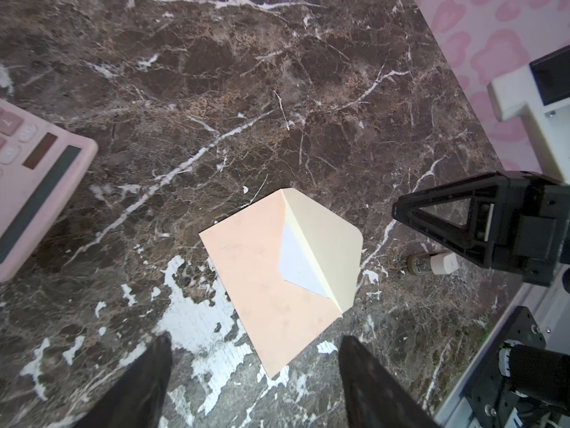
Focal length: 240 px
Q: If the calculator at (1, 167) were stacked directly on top of the envelope at (284, 235), which way would the calculator at (1, 167) have to shift sideways in the image: right or left?
A: right
Q: A robot ignoring depth compares the image sizes of the calculator at (1, 167) and the envelope at (284, 235). Would it overestimate or underestimate the true size of the calculator at (1, 167) relative to the envelope at (284, 235)?
A: overestimate
Q: Measured horizontally, which is nearer the left border of the photo: the calculator at (1, 167) or the envelope at (284, 235)?
A: the calculator
